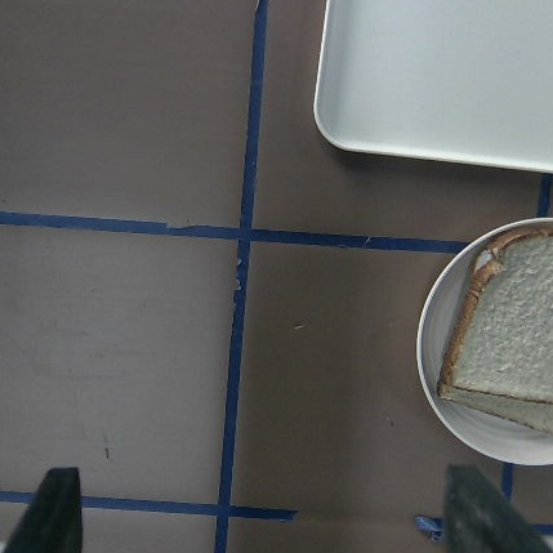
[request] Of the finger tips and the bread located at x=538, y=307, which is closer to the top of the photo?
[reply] the bread located at x=538, y=307
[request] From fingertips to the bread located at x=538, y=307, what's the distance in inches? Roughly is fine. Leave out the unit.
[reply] 15
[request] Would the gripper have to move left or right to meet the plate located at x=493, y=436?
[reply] right
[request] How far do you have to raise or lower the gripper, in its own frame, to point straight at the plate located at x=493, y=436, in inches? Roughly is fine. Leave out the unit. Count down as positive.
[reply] 5
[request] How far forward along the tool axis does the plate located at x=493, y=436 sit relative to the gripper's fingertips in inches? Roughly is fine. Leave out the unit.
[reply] 13
